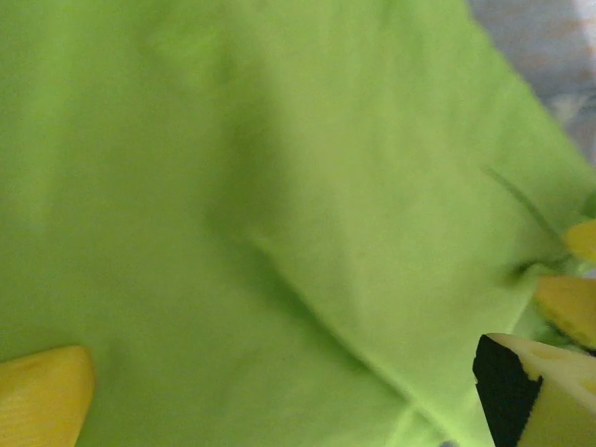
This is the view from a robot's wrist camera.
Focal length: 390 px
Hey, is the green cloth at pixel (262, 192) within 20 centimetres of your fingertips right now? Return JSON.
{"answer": true}
